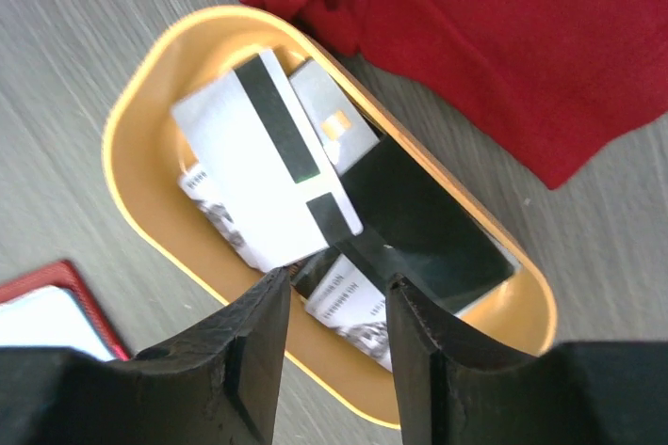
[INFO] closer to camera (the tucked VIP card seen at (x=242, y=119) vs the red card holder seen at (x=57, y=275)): The tucked VIP card
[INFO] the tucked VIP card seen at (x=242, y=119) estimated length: 8.4 cm
